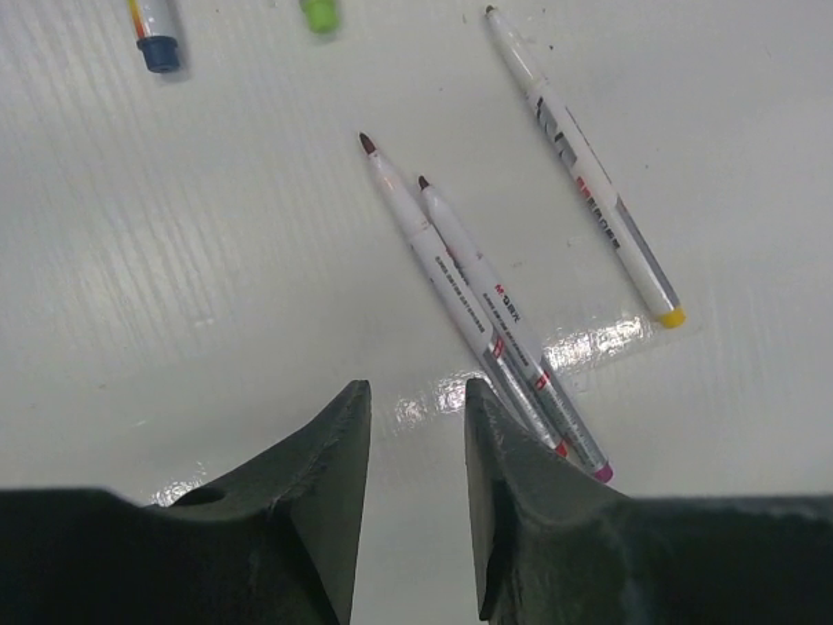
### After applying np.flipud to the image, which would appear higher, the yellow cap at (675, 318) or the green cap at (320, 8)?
The yellow cap.

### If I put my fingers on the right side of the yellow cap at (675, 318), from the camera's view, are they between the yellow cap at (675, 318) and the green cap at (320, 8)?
No.

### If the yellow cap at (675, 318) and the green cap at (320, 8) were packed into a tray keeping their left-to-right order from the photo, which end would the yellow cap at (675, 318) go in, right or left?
Right.

